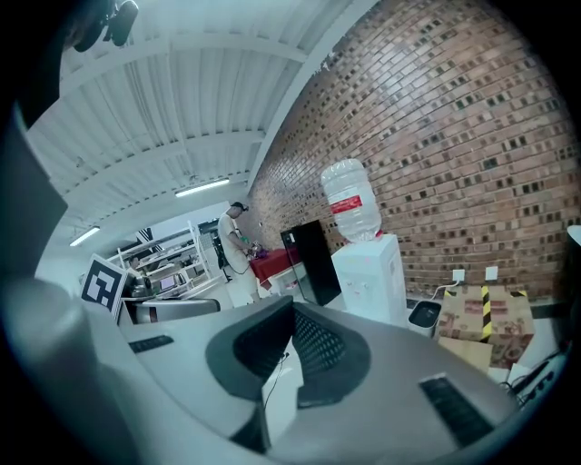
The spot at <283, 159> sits 183 centimetres from the camera.
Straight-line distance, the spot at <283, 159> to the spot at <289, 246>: 123 centimetres.
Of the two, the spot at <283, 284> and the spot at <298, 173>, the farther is the spot at <283, 284>.
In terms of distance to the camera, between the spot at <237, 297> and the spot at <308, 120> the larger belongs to the spot at <237, 297>.
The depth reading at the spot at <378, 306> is 57 centimetres.
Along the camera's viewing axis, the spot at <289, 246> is 165 centimetres out.
